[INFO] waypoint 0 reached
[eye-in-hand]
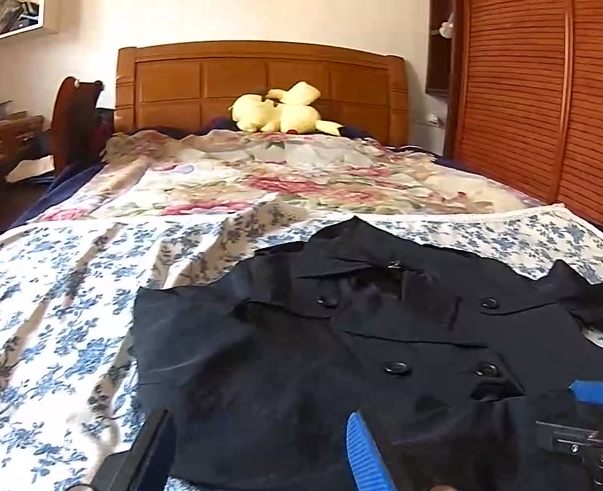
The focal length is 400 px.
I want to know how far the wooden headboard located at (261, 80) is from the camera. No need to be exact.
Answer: 6 feet
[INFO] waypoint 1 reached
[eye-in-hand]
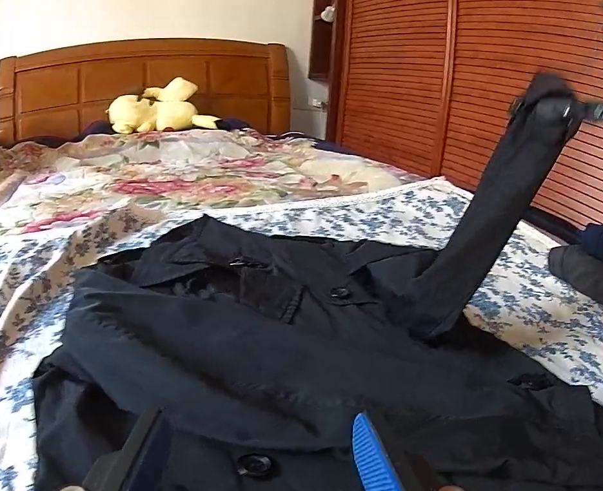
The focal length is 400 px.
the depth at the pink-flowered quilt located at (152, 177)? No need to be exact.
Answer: 4 feet
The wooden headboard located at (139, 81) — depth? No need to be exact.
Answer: 5 feet
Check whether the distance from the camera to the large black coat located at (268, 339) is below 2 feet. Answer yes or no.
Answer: Yes
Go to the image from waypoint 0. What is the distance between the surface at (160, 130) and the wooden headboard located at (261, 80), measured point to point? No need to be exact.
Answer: 2 feet
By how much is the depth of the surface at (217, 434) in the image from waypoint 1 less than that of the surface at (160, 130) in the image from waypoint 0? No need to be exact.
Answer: 5 feet
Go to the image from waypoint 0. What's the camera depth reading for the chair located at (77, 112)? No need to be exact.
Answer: 4 feet
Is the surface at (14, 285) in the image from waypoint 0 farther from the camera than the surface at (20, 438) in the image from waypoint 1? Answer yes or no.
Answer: Yes
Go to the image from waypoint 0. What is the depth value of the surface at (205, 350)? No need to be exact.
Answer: 1 foot
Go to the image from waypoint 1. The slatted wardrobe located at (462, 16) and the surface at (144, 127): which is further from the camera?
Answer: The surface at (144, 127)
